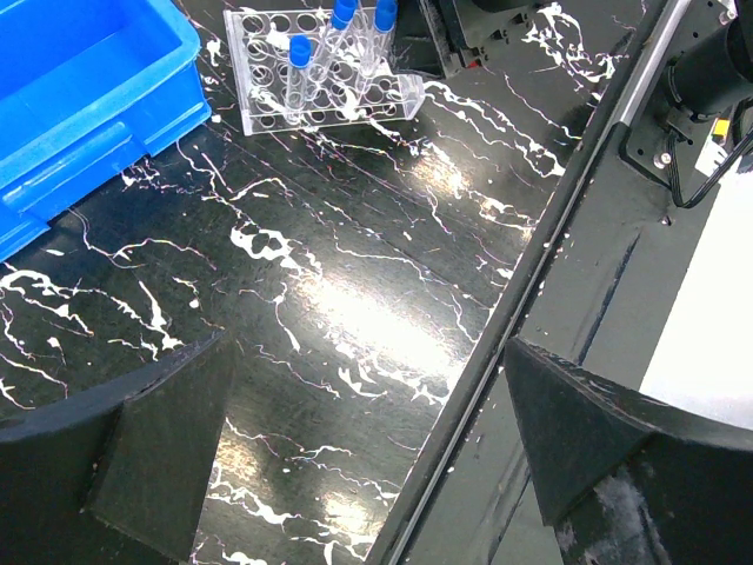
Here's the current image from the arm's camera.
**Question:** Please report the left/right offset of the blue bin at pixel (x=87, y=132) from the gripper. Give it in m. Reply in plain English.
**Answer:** The lateral shift required before the jaws line up with the blue bin is 0.150 metres to the left.

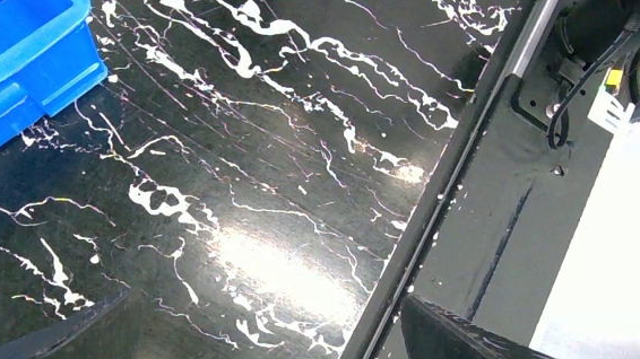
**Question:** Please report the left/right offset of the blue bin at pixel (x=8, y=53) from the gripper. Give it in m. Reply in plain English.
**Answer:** The lateral shift required before the jaws line up with the blue bin is 0.147 metres to the left.

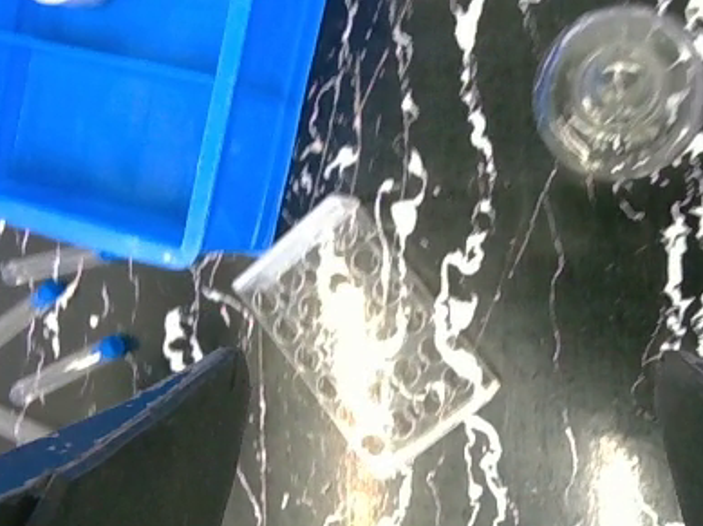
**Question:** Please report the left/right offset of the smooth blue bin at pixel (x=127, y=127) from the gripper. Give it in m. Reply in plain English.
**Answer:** The lateral shift required before the jaws line up with the smooth blue bin is 0.195 metres to the left.

